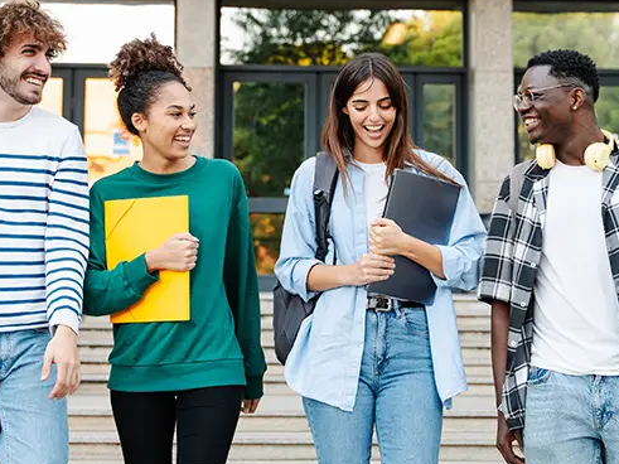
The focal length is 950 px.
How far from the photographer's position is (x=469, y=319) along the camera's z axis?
27.6ft

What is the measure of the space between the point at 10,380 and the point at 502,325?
154cm

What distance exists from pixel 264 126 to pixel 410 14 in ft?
7.20

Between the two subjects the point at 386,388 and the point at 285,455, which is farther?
the point at 285,455

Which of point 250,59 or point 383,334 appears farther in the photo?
point 250,59

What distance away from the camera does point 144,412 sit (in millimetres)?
3096

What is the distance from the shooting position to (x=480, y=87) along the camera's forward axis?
10554mm

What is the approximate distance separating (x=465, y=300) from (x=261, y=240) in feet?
10.3

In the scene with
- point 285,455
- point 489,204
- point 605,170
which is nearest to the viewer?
point 605,170

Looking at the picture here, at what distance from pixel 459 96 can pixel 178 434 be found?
28.1 ft

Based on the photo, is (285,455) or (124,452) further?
(285,455)

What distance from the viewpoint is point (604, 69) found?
1139cm

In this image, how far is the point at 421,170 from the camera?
3.27m

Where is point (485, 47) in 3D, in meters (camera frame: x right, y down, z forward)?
(1.97, -2.07, 10.59)

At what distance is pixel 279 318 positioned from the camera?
10.9 ft

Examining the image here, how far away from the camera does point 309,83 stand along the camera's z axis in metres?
11.1

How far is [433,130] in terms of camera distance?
11.2 meters

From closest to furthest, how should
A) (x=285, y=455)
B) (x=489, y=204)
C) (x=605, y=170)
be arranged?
(x=605, y=170) < (x=285, y=455) < (x=489, y=204)

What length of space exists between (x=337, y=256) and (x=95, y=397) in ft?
13.9

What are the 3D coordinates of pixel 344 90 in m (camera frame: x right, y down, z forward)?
(0.12, -0.49, 3.27)

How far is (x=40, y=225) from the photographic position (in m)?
2.95

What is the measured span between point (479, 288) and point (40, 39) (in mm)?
1621

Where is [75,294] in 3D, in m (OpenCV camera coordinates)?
(-0.72, 0.19, 2.90)
